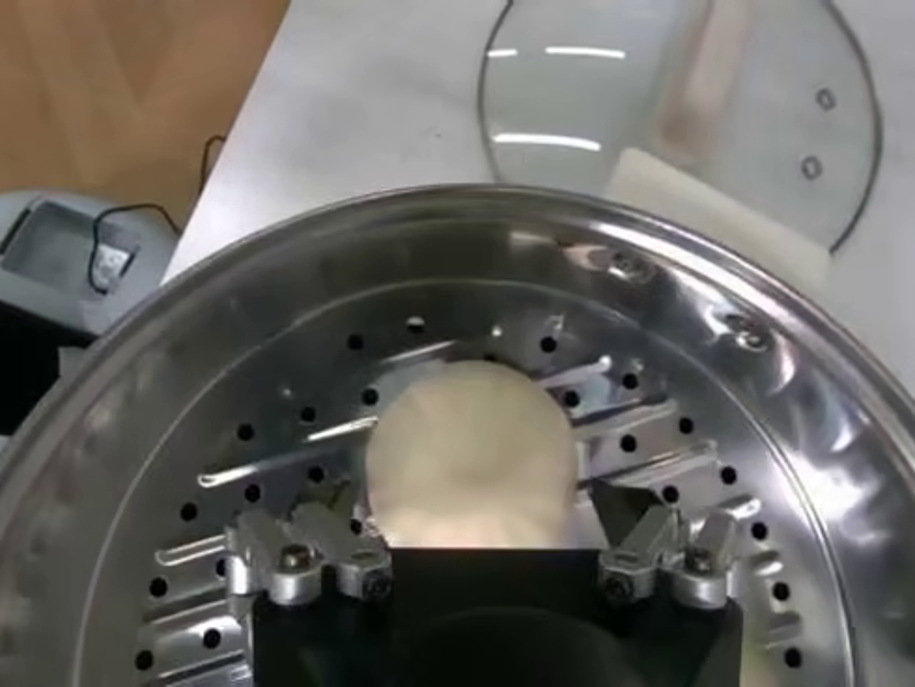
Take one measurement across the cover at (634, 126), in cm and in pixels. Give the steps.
Real size ≈ 28.8 cm
Endpoints: (480, 126), (880, 126)
Size in pixels = 880 - 480 = 400 px
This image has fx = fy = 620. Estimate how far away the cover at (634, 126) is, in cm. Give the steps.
Depth = focal length * real size / size in pixels = 620 * 28.8 / 400 = 44.6 cm
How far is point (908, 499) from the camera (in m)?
0.176
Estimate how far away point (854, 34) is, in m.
0.454
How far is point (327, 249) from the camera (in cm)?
18.8
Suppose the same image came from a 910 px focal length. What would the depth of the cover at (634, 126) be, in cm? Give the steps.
Depth = focal length * real size / size in pixels = 910 * 28.8 / 400 = 65.5 cm
